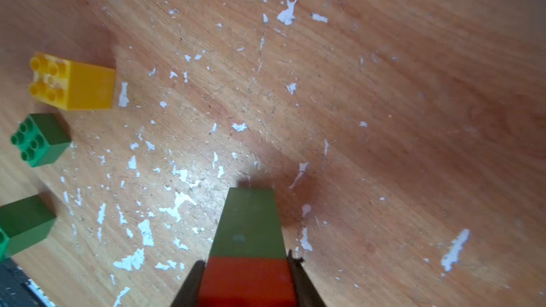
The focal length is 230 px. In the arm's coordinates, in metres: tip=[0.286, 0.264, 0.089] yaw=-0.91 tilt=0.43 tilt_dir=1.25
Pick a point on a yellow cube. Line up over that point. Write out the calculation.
Yellow cube: at (71, 85)
Where the gripper would land: (249, 273)
Offset right in the picture ~ -0.135 m
Offset up in the picture ~ 0.079 m
Picture right, in the arm's axes = (cos(yaw), sin(yaw)) = (cos(-0.91), sin(-0.91)) = (0.614, -0.790)
Picture up, in the arm's axes = (-sin(yaw), cos(yaw)) = (0.790, 0.614)
Move = offset right * picture right + offset up * picture up = -0.135 * (0.614, -0.790) + 0.079 * (0.790, 0.614) = (-0.020, 0.155) m
Target = tip + move = (0.286, 0.264) + (-0.020, 0.155) = (0.266, 0.419) m
Length of the move = sqrt((-0.020)**2 + 0.155**2) = 0.156 m
Lined up before moving (within 0.02 m)? 0.156 >= 0.02, so no
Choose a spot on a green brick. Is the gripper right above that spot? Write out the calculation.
Green brick: at (42, 140)
Where the gripper would land: (249, 273)
Offset right in the picture ~ -0.195 m
Offset up in the picture ~ 0.041 m
Picture right, in the arm's axes = (cos(yaw), sin(yaw)) = (cos(-0.91), sin(-0.91)) = (0.614, -0.790)
Picture up, in the arm's axes = (-sin(yaw), cos(yaw)) = (0.790, 0.614)
Move = offset right * picture right + offset up * picture up = -0.195 * (0.614, -0.790) + 0.041 * (0.790, 0.614) = (-0.087, 0.179) m
Target = tip + move = (0.286, 0.264) + (-0.087, 0.179) = (0.199, 0.443) m
Length of the move = sqrt((-0.087)**2 + 0.179**2) = 0.199 m
Lined up (within 0.02 m)? 0.199 >= 0.02, so no
